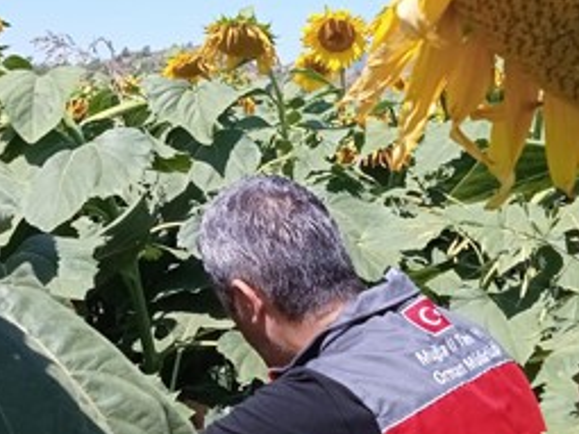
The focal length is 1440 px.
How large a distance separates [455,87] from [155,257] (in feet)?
9.39

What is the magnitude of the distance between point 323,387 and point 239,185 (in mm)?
689

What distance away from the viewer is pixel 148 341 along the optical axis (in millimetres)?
3675

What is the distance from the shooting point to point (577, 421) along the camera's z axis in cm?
144

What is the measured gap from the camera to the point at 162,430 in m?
1.41

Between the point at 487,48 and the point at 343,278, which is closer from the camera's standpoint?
the point at 487,48

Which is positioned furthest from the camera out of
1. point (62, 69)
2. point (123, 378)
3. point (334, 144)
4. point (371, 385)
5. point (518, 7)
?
point (334, 144)

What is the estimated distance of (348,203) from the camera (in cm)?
372

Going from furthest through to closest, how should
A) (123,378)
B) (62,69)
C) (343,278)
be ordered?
(62,69), (343,278), (123,378)

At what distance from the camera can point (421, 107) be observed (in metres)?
1.06

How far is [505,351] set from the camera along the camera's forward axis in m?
2.64

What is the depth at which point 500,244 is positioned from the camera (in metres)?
3.07

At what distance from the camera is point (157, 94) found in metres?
4.62

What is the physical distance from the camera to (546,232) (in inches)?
116

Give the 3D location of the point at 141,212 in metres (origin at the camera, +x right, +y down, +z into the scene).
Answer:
(-0.36, -0.01, 3.47)

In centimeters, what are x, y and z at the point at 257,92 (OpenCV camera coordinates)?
(-14, -53, 609)

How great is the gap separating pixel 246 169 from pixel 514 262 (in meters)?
1.41

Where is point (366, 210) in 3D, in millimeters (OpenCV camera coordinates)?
(198, -18, 3717)

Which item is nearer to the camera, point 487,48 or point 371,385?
point 487,48

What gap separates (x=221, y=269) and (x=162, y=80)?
2.04 meters

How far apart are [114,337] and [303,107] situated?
321cm

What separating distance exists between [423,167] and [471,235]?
498 mm
